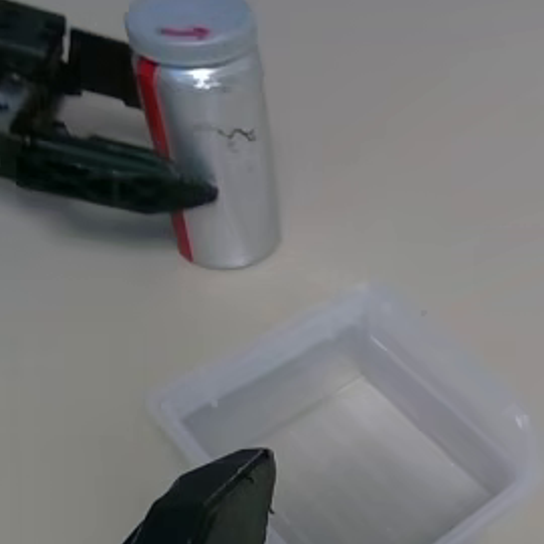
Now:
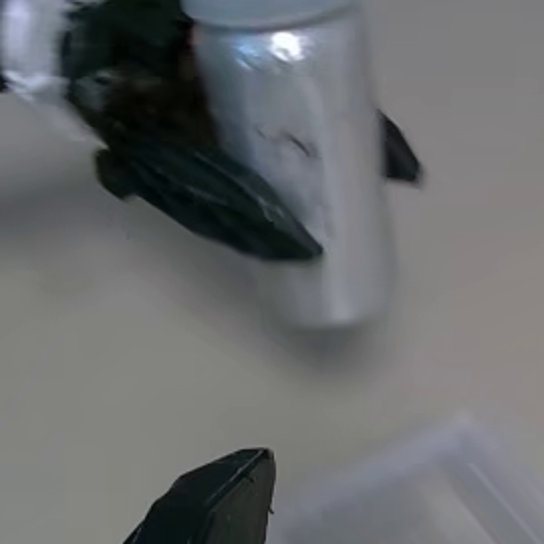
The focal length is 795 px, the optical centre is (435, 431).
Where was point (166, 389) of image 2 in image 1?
[31, 292]
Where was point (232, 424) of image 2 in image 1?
[110, 320]
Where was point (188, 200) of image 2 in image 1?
moved
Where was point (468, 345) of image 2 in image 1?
[357, 221]
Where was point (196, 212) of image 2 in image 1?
moved
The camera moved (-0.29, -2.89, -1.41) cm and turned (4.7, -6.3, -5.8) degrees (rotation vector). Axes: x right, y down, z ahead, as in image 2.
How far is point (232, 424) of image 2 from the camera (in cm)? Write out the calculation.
Same point in image 1: (110, 320)
Lens distortion: small
With the camera's turn undone = (110, 320) rotated by (-4.7, 6.3, 5.8) degrees = (219, 362)
Shift in y = 362 - 424 = -62 px
Pixels from centre = 362 - 431 = -69 px
Depth = (focal length * move down - pixels from centre * move ahead) / shift = (795 * (-2.89) - (-69) * (-1.41)) / (-62) = (-2297.55 - 97.29) / (-62) = -2394.84 / (-62) = 38.6 cm
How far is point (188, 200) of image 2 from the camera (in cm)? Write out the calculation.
Same point in image 1: it moved, so can't triangulate
Depth by eye ≈ 30.7 cm
